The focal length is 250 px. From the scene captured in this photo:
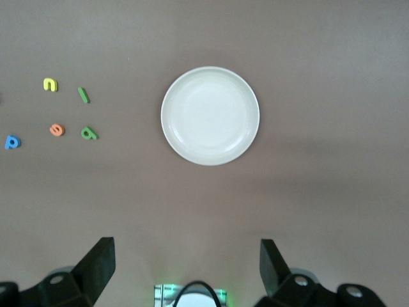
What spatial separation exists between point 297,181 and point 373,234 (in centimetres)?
23.4

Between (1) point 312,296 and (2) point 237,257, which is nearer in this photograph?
(1) point 312,296

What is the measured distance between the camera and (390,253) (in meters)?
0.589

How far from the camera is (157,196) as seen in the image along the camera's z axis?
22.61 inches

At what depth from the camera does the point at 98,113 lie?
523mm

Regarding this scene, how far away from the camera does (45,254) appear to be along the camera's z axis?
63.4cm

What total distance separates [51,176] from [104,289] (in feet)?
1.107

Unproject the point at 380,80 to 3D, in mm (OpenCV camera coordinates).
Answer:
(342, -146, 481)

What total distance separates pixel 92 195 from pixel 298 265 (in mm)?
531

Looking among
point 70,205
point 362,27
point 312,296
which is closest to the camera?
point 312,296

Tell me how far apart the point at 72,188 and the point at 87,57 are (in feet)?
0.973

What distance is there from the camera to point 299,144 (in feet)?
1.720

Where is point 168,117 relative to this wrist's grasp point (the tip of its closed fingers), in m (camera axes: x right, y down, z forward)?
(-0.067, -0.136, 0.345)

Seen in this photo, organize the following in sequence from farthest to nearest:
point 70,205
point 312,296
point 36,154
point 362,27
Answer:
point 70,205, point 36,154, point 362,27, point 312,296

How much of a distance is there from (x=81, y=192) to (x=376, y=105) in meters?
0.672

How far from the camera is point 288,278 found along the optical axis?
11.1 cm

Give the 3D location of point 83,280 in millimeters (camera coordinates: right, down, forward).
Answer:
(-57, 58, 114)

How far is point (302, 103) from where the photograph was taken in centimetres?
50.0

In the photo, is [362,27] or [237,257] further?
[237,257]

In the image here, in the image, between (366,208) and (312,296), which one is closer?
(312,296)

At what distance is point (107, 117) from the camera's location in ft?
1.723

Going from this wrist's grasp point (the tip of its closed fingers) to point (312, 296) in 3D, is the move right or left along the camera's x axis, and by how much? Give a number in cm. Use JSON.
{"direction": "right", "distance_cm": 5.3}

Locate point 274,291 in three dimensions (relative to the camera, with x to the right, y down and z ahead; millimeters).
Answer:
(33, 66, 119)

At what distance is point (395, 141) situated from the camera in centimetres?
51.4

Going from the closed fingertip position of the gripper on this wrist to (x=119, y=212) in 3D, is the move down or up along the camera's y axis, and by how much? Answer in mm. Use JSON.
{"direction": "down", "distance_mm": 79}

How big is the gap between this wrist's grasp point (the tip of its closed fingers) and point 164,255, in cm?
50.2

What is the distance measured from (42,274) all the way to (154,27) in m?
0.682
